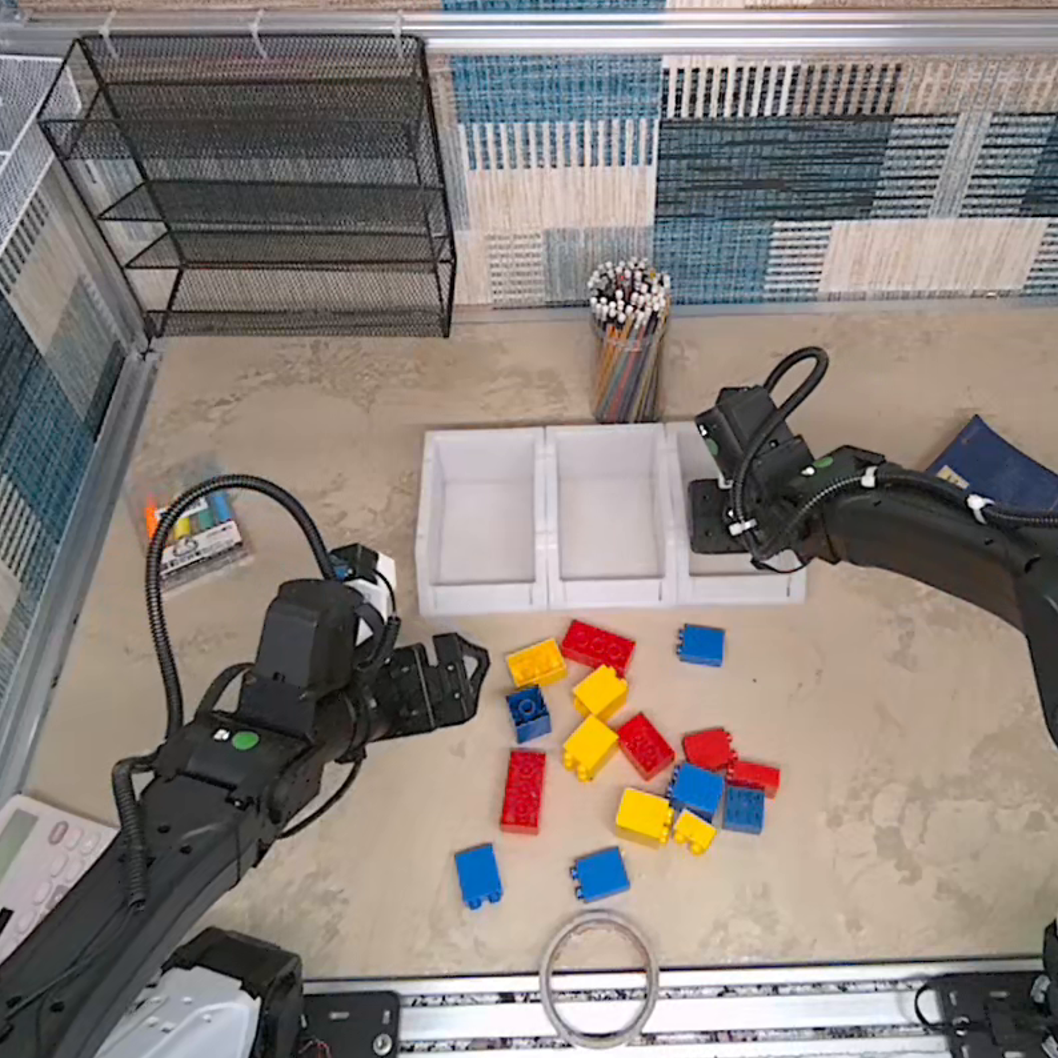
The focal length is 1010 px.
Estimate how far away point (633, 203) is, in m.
1.152
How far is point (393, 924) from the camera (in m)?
0.805
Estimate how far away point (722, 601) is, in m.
0.945
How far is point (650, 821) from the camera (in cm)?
82.7
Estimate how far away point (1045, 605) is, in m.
0.517
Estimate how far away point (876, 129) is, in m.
1.091
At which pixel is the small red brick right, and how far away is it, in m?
(765, 780), 0.853 m
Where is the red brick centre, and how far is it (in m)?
(638, 741), 0.884 m
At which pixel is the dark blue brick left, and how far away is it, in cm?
(529, 709), 87.5 cm
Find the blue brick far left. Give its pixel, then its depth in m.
(479, 874), 0.818 m
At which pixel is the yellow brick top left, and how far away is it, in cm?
(541, 666), 93.2 cm
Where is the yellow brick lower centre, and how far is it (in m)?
(593, 742), 0.871 m
